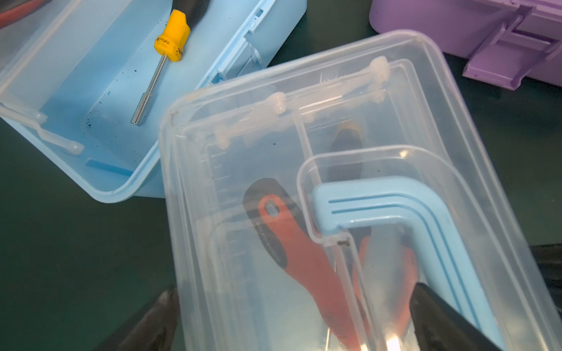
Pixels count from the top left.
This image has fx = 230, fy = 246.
Question: what is distance of the surface at (75, 348) to the camera
In m, please.
Answer: ~0.224 metres

Question: Is the surface at (160, 315) nearer to the camera than the yellow-handled driver located at (184, 13), or the other way round?
Answer: the surface at (160, 315)

Question: Is the gap between the camera and the surface at (272, 41) smaller than 0.09 metres?
Answer: nope

Question: Between the surface at (160, 315) and the yellow-handled driver located at (184, 13), how far is it, in m?
Answer: ~0.272 metres

Question: How far into the scene is the surface at (537, 158), counting from the camera, in m?
Answer: ~0.195 metres

